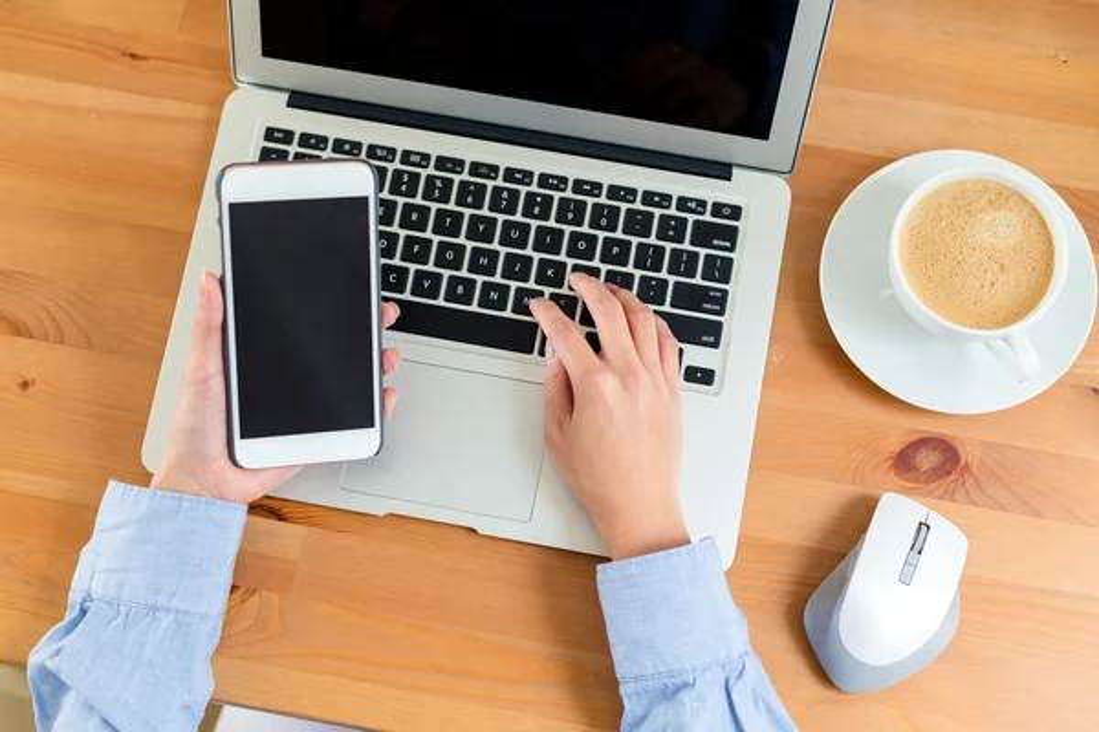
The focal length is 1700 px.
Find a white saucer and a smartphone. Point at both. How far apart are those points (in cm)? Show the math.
White saucer: at (909, 341), depth ≈ 90.4 cm
Smartphone: at (303, 312), depth ≈ 86.8 cm
Offset in the image plane ≈ 31.7 cm
Depth offset = 90.4 − 86.8 = 3.6 cm
Straight-line distance = √(offset in the image plane² + depth offset²) = √(31.7² + 3.6²) = 31.9 cm
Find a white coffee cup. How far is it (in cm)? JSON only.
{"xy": [997, 337], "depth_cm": 85.8}
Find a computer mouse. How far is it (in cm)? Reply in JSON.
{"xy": [889, 599], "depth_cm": 84.3}
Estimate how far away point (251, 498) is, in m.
0.888
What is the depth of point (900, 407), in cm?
91.4
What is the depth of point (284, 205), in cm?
85.8
